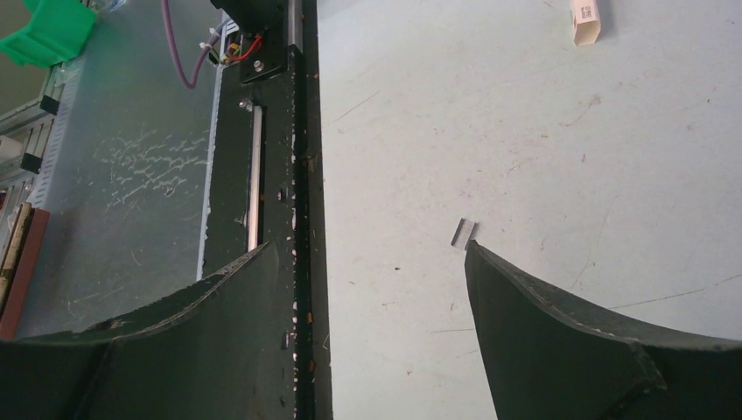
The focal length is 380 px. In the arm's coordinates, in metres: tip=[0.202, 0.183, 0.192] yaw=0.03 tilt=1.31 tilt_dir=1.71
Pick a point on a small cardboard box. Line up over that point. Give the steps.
Small cardboard box: at (585, 17)
Spot straight below the gripper: (452, 311)
Error right in the picture ≈ 0.141 m
Error up in the picture ≈ 0.234 m
Picture right, in the arm's axes = (cos(yaw), sin(yaw)) = (cos(0.03), sin(0.03)) = (1.000, 0.030)
Picture up, in the arm's axes = (-sin(yaw), cos(yaw)) = (-0.030, 1.000)
Move = error right * picture right + error up * picture up = 0.141 * (1.000, 0.030) + 0.234 * (-0.030, 1.000) = (0.134, 0.238) m
Goal = tip + move = (0.202, 0.183) + (0.134, 0.238) = (0.336, 0.421) m
Length of the move = sqrt(0.134^2 + 0.238^2) = 0.273 m
Lined up already (within 0.02 m)? 0.273 >= 0.02, so no
